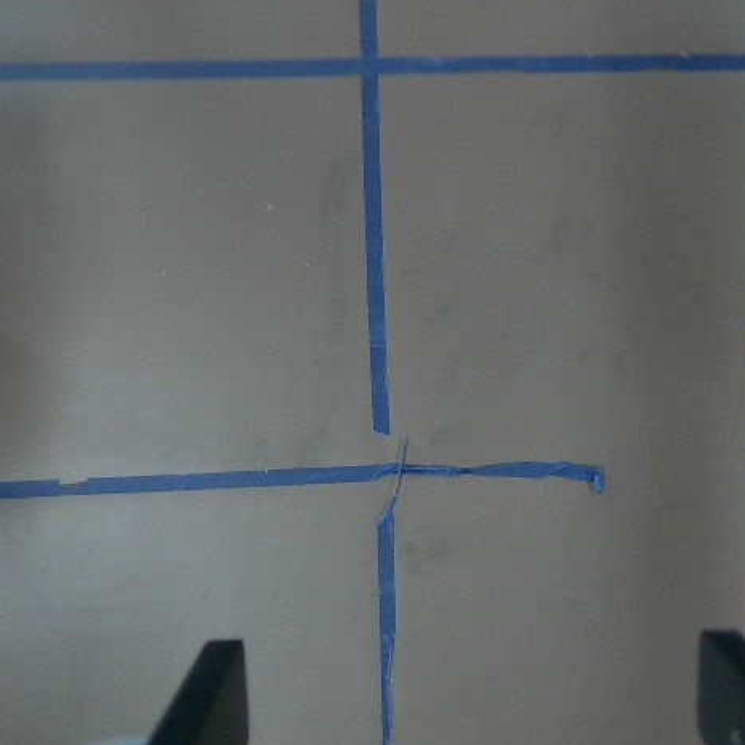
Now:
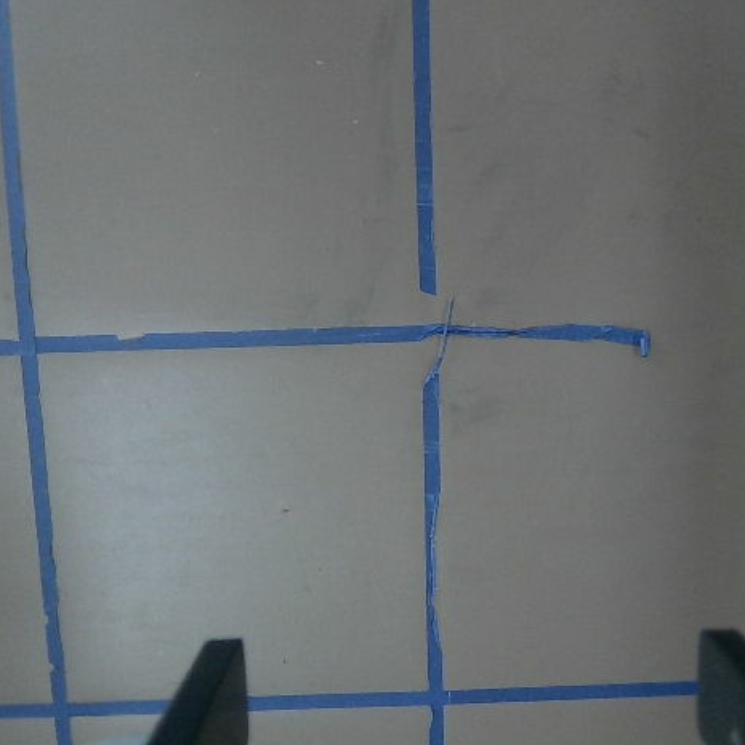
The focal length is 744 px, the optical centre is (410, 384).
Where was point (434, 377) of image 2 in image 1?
[389, 516]
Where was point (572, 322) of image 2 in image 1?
[526, 460]
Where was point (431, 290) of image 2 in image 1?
[385, 430]
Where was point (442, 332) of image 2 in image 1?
[397, 471]
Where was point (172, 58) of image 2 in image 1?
[118, 201]
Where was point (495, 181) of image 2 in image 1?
[448, 322]
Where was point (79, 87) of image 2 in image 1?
[20, 230]
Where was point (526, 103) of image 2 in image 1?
[477, 246]
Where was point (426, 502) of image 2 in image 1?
[382, 643]
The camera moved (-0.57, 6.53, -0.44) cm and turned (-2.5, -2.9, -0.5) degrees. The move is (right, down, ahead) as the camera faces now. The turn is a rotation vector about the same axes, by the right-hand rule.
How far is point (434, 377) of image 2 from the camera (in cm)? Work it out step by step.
In image 1: (389, 516)
Lens distortion: small
Corrected for the turn = (389, 516) rotated by (2.5, 2.9, 0.5) degrees = (426, 483)
Disparity in y = 483 - 377 = 106 px
Pixels from centre = 483 - 384 = 99 px
Depth = (focal length * move down - pixels from centre * move ahead) / disparity = (744 * 6.53 - 99 * (-0.44)) / 106 = (4858.32 - (-43.56)) / 106 = 4901.88 / 106 = 46.2 cm
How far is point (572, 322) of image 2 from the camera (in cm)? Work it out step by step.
In image 1: (526, 460)
Lens distortion: small
Corrected for the turn = (526, 460) rotated by (2.5, 2.9, 0.5) degrees = (564, 429)
Disparity in y = 429 - 322 = 107 px
Pixels from centre = 429 - 384 = 45 px
Depth = (focal length * move down - pixels from centre * move ahead) / disparity = (744 * 6.53 - 45 * (-0.44)) / 107 = (4858.32 - (-19.8)) / 107 = 4878.12 / 107 = 45.6 cm
